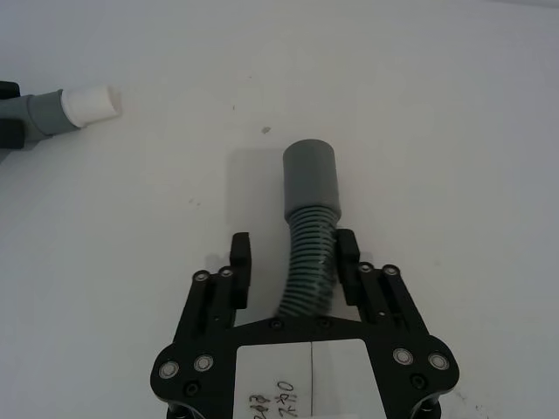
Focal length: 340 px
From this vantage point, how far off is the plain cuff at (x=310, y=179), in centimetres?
Around 17.1 cm.
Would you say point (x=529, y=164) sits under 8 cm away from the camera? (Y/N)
N
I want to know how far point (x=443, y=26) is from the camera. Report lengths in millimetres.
Its depth is about 239 mm.
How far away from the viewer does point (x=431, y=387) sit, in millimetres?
The depth is 95 mm.
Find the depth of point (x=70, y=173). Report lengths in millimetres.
It's about 205 mm away.
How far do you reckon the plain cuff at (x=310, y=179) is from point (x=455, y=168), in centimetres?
Roughly 8.3 cm.
